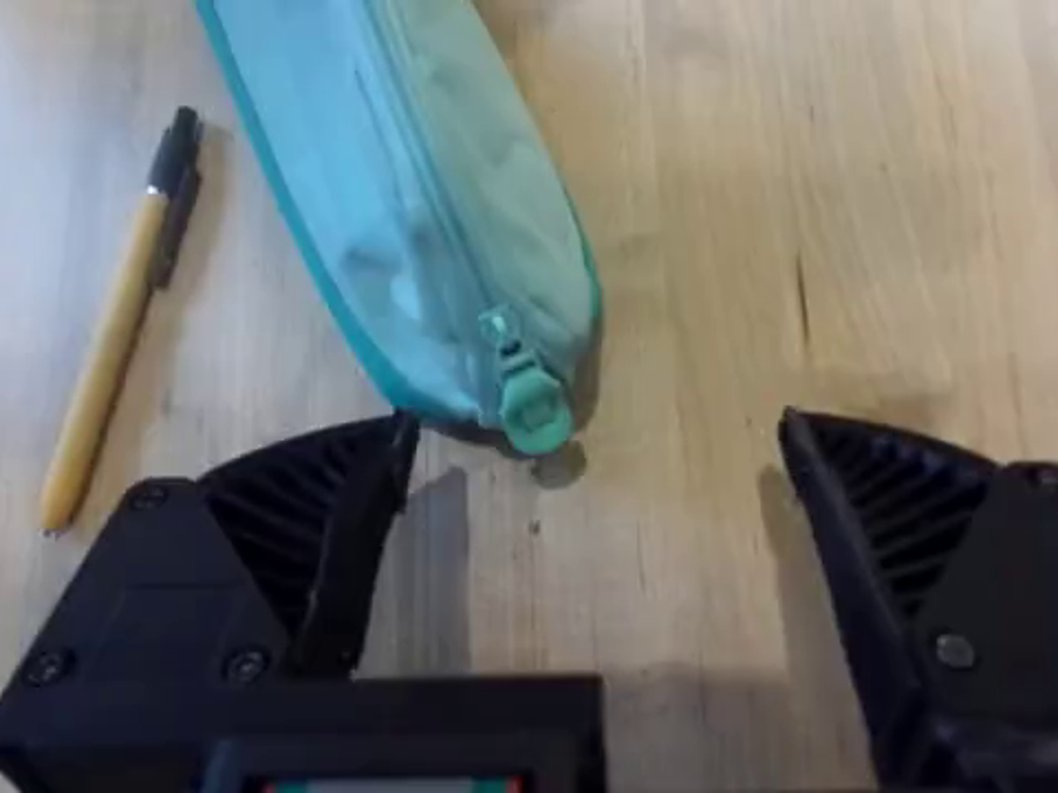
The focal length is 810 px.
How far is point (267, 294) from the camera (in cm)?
27.5
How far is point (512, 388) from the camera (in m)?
0.21
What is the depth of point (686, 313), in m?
0.27
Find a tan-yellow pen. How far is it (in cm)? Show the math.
Position in the image: (111, 331)
Opposite edges: (54, 532), (197, 117)
Apparent span = √((197 - 54)² + (532 - 117)²) = 439 px
Real span ≈ 14.8 cm
Distance from the camera = focal length × real span / apparent span = 810 × 14.8 / 439 = 27.3 cm
